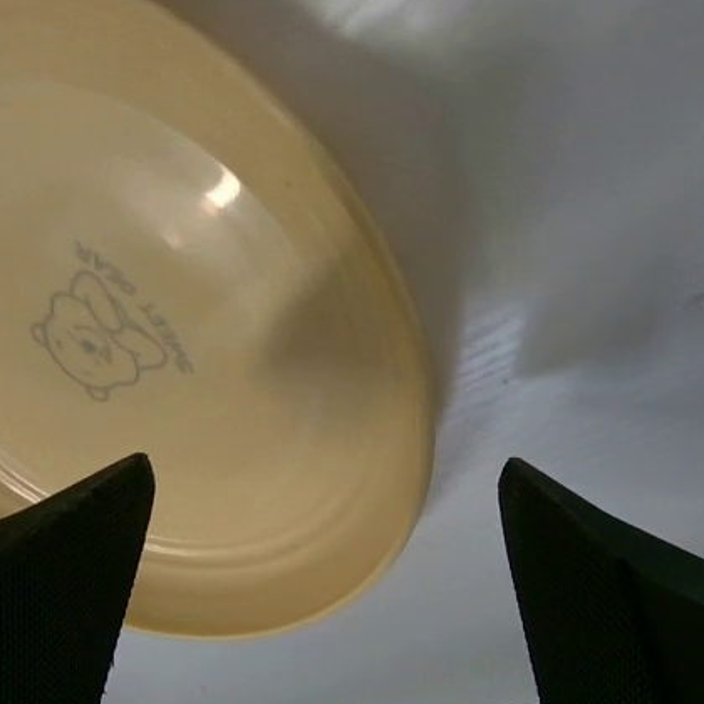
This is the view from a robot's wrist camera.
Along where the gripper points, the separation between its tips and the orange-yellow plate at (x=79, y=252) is 0.06 metres.
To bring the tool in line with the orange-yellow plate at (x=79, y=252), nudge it left.
